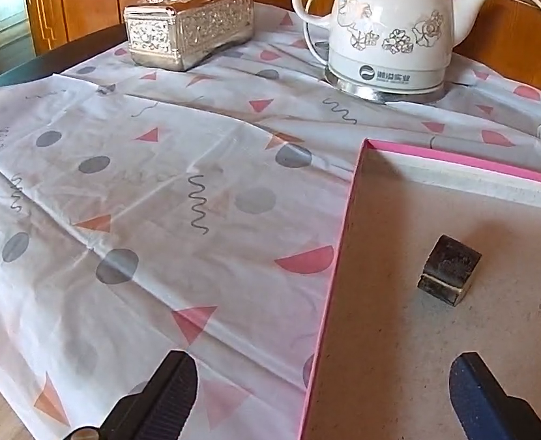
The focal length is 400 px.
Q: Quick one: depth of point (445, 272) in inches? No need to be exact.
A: Approx. 8 inches.
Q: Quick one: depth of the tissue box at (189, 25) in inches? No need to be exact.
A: Approx. 19 inches.
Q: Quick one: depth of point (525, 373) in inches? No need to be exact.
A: Approx. 7 inches.
